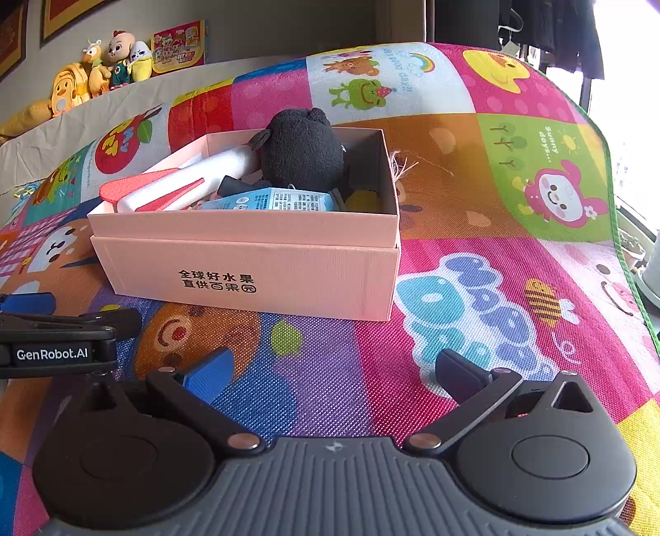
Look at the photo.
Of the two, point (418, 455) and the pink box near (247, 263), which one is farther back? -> The pink box near (247, 263), it's more distant.
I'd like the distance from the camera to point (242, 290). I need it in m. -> Its depth is about 0.171 m.
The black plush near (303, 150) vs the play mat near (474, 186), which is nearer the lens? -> It looks like the black plush is nearer.
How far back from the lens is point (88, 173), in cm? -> Roughly 36.3 cm.
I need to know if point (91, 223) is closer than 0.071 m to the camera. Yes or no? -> no
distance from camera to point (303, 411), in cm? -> Somewhere near 13.3 cm.
